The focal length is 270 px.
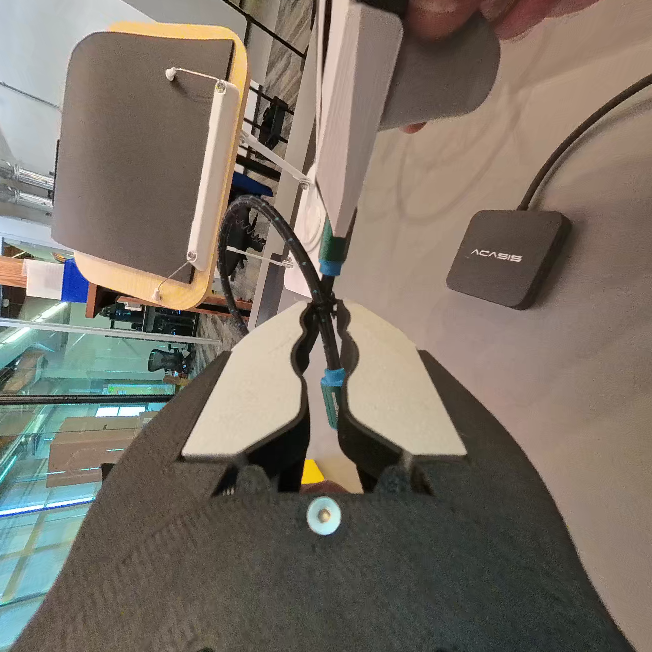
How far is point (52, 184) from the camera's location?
125.07 inches

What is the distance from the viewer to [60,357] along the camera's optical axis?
4666 mm

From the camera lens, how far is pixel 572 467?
0.495ft

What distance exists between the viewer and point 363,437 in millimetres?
67

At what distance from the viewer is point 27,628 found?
0.042m

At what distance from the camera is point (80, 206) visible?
40.2cm

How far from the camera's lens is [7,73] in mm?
2917

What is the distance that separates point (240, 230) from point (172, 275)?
4.743 feet

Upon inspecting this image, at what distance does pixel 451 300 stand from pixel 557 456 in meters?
0.123

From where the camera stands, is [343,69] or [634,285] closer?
[343,69]

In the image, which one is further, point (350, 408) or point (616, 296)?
point (616, 296)

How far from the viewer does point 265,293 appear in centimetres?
63.9

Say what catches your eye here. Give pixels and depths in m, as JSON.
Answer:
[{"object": "thin black lead", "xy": [578, 137], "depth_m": 0.167}]

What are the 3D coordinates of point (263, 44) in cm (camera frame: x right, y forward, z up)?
(-92.7, 407.1, 418.3)

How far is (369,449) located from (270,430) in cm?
2.5

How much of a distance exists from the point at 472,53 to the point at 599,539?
222 mm

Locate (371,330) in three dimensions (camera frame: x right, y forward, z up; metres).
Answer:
(0.017, 0.104, -0.002)

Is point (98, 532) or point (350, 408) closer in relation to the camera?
point (98, 532)
